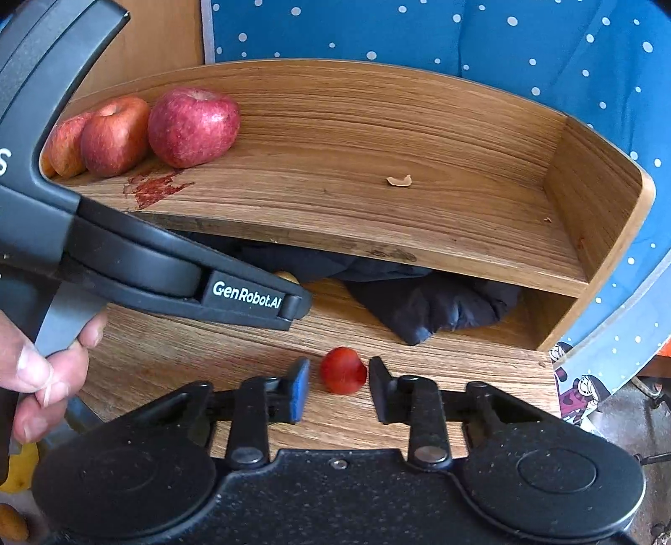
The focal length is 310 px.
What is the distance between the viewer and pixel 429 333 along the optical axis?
186mm

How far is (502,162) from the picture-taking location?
7.74 inches

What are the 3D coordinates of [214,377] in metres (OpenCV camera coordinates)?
(-0.071, 0.051, 0.165)

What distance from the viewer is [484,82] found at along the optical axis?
0.574 ft

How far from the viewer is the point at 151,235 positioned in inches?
2.43

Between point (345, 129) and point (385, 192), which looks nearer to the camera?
point (385, 192)

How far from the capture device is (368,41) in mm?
165

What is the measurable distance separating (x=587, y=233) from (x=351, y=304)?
6.26 inches

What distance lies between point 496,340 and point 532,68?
0.199 meters

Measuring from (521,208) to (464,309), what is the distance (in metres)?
0.079

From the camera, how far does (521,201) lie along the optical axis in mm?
182

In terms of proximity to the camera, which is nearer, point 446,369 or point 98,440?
point 98,440

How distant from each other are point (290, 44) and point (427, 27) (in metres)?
0.097

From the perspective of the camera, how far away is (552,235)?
6.30 inches

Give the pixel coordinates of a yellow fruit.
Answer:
[19,470]

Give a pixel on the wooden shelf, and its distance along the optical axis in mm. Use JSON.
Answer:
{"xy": [377, 209], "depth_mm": 164}

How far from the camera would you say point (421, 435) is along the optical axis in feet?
0.210

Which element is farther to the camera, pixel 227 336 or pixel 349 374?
pixel 227 336

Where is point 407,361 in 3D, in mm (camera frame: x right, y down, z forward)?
(40, 43, 178)

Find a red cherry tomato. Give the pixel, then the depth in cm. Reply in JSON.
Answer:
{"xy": [344, 370], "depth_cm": 15.6}
